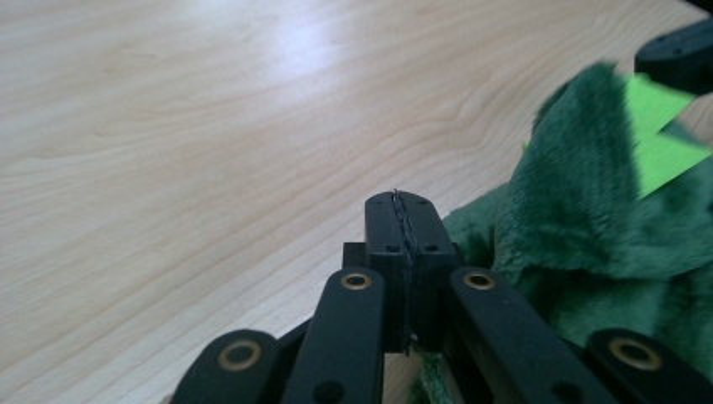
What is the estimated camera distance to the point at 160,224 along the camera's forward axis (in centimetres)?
18.3

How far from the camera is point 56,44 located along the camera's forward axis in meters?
0.245

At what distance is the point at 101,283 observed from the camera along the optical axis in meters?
0.165

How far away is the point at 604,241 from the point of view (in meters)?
0.110

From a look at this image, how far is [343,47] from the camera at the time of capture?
0.277 meters

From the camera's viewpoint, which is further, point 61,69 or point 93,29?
point 93,29

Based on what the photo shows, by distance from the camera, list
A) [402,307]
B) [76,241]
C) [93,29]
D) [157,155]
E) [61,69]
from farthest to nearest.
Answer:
1. [93,29]
2. [61,69]
3. [157,155]
4. [76,241]
5. [402,307]

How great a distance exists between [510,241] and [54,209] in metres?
0.210

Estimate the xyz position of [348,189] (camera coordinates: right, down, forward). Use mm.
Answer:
(-4, -7, 208)

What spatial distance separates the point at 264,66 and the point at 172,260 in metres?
0.150

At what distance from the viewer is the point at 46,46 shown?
243 millimetres

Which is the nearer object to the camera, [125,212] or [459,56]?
[125,212]

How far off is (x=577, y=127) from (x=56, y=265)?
0.721ft

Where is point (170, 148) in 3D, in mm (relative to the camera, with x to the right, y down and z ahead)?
(-107, -31, 209)

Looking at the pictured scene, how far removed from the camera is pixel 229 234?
185mm

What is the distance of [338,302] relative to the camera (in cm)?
6.3

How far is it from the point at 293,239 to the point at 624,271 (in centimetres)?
13.7

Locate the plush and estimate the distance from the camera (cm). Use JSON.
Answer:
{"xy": [589, 211], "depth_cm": 10.0}
